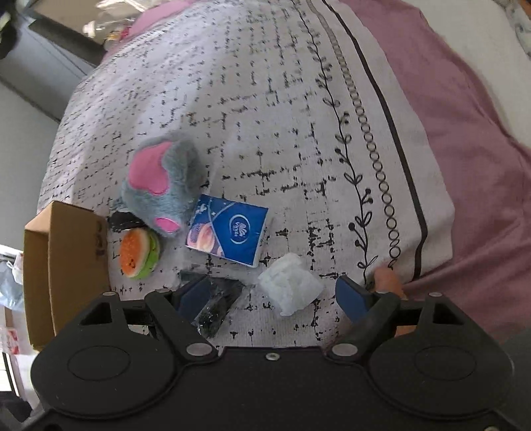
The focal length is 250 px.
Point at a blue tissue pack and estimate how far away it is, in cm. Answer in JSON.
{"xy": [227, 229], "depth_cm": 21.1}
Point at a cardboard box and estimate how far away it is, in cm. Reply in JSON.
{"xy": [65, 241], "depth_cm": 22.1}
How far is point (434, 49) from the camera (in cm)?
20.1
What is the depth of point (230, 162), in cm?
25.4
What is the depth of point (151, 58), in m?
0.40
